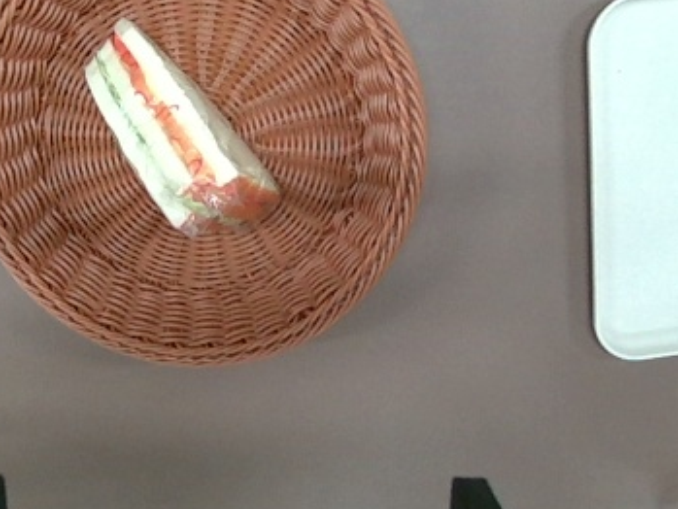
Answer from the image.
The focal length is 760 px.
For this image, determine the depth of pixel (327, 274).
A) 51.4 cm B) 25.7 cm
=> A
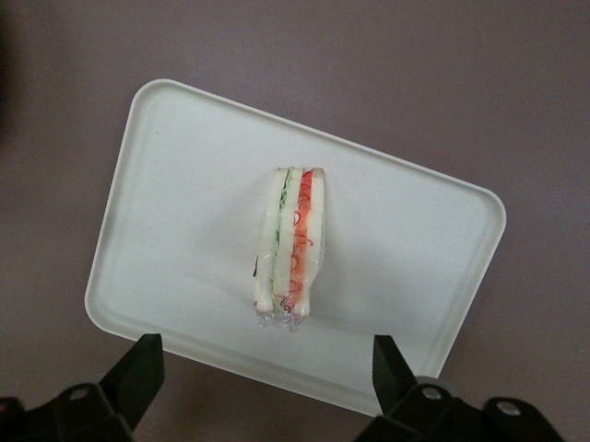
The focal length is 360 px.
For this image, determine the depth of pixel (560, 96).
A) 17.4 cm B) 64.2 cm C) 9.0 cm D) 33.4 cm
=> D
